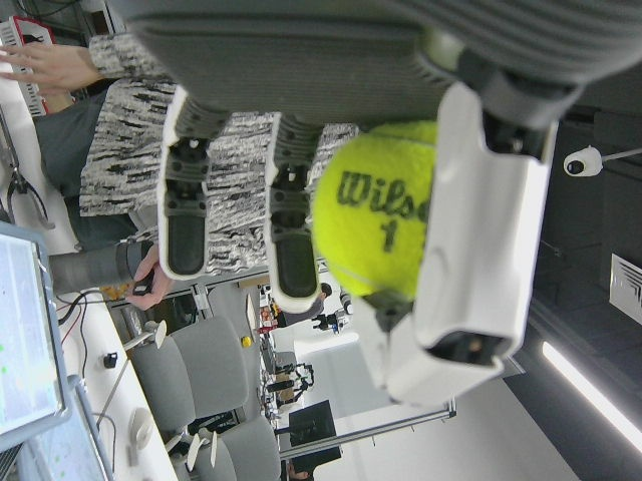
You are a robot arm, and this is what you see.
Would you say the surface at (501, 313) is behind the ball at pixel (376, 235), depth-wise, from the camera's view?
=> nope
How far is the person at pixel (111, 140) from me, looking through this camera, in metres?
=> 0.95 metres
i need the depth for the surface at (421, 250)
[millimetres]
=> 96 millimetres
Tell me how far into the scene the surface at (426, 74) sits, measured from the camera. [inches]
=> 3 inches
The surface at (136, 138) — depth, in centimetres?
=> 96 centimetres
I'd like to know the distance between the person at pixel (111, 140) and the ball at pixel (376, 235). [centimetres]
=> 98 centimetres
